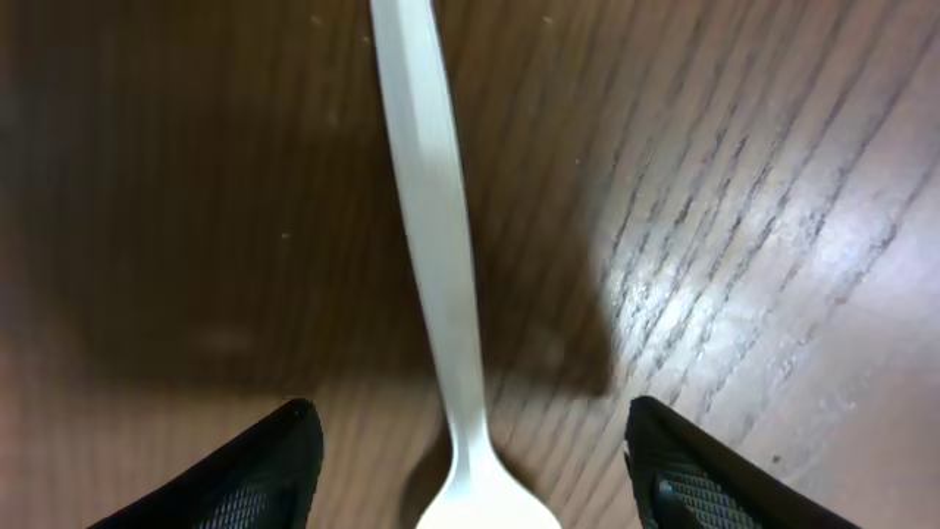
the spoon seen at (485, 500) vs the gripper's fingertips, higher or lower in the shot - lower
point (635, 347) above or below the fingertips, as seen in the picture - above
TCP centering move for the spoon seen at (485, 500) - right: 0.5 centimeters / down: 3.1 centimeters
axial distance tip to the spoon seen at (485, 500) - 1.1 centimeters
